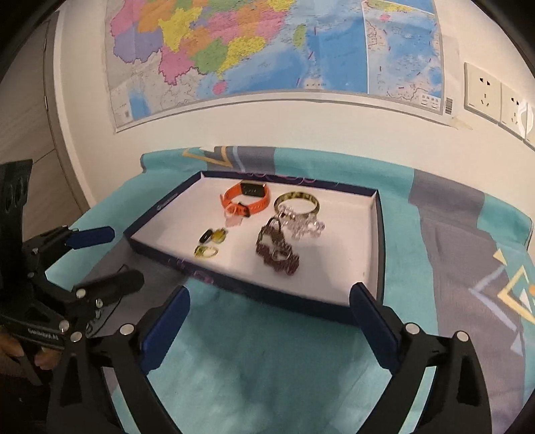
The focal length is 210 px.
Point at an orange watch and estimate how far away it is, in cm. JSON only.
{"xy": [247, 189], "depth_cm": 30.5}
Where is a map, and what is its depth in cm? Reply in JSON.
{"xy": [218, 63], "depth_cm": 29.4}
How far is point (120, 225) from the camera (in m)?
0.295
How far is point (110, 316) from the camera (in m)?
0.160
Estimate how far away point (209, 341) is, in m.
0.148
